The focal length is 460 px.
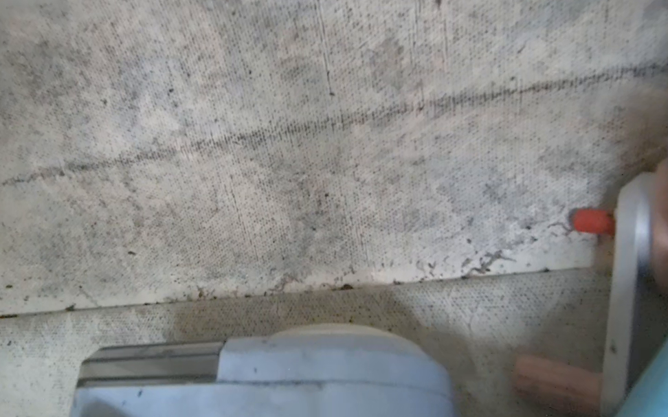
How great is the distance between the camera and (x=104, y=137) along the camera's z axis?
0.478ft

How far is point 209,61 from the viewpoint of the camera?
0.134 m

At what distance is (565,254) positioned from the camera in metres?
0.184

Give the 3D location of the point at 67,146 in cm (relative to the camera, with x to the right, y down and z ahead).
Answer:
(-9.4, -2.0, 14.6)

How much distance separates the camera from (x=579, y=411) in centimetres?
15.3

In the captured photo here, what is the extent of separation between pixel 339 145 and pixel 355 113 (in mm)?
11

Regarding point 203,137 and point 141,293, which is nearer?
point 203,137

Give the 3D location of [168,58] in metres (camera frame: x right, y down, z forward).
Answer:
(-0.050, -0.043, 0.132)

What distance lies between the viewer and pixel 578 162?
0.163 metres

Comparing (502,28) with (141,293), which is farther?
(141,293)

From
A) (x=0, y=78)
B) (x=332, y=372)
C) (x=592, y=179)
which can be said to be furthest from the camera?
(x=592, y=179)

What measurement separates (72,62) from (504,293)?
6.34 inches

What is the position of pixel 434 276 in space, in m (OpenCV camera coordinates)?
(0.034, 0.023, 0.185)

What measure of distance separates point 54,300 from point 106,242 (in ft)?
0.148

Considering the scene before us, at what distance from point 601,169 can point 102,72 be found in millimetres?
157

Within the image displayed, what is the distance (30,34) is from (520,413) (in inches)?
7.17

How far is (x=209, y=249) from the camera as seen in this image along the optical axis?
0.176 metres

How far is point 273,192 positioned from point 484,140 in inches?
2.66

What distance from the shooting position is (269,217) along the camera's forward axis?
0.556ft

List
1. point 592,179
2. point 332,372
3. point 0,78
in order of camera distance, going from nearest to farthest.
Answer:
point 332,372, point 0,78, point 592,179

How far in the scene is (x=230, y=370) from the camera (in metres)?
0.093

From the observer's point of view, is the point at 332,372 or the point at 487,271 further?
the point at 487,271

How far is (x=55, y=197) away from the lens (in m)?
0.157
